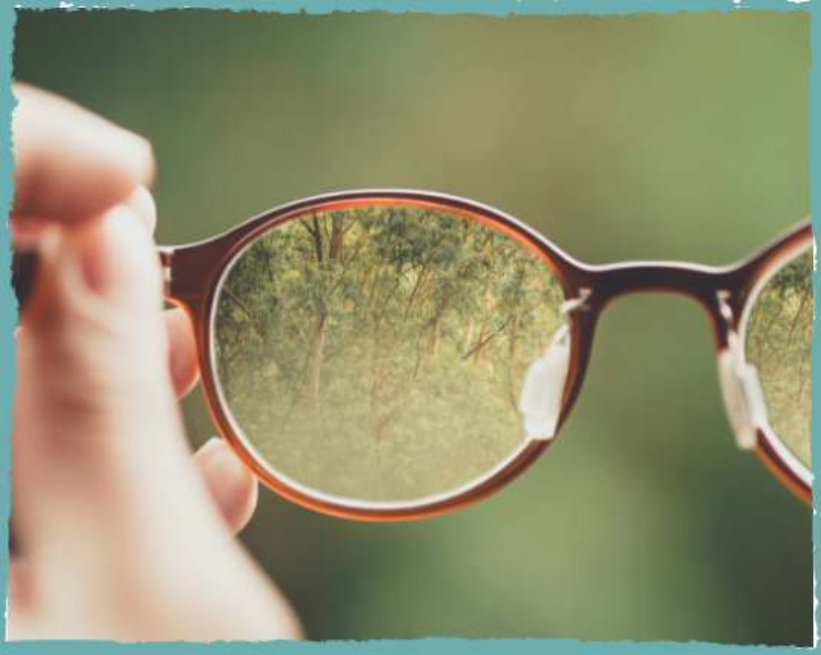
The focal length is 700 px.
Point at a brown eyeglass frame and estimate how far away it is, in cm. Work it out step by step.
Position in the image: (571, 274)
Edge pixels: (165, 292), (741, 329)
Apparent size = sqrt((741 - 165)^2 + (329 - 292)^2) = 577 px
Actual size ≈ 7.7 cm
Distance from the camera = focal length * actual size / apparent size = 700 * 7.7 / 577 = 9.3 cm
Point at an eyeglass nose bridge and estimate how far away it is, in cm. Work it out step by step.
Position in the image: (669, 283)
Edge pixels: (580, 280), (746, 295)
Apparent size = sqrt((746 - 580)^2 + (295 - 280)^2) = 167 px
Actual size ≈ 2.2 cm
Distance from the camera = focal length * actual size / apparent size = 700 * 2.2 / 167 = 9.2 cm
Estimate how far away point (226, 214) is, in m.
0.098
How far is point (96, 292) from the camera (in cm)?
9.3
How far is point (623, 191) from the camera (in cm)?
9.8
